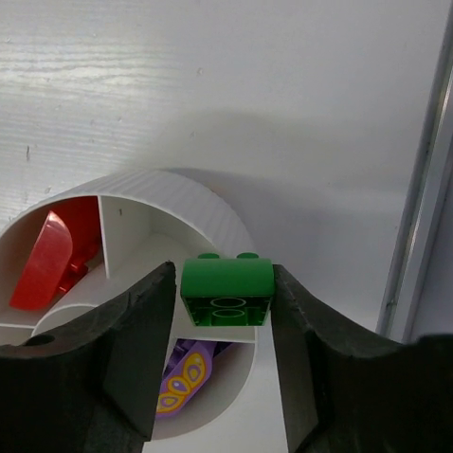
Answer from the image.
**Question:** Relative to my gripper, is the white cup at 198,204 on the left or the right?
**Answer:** left

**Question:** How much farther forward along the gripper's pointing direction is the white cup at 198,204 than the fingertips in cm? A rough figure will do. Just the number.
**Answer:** 5

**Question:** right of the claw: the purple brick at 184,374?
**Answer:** no

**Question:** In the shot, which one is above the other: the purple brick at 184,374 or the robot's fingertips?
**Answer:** the robot's fingertips

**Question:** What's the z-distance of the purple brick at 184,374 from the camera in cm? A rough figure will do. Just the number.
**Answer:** 21

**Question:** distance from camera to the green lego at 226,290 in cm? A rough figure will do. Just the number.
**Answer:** 13

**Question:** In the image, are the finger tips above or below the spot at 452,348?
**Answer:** above

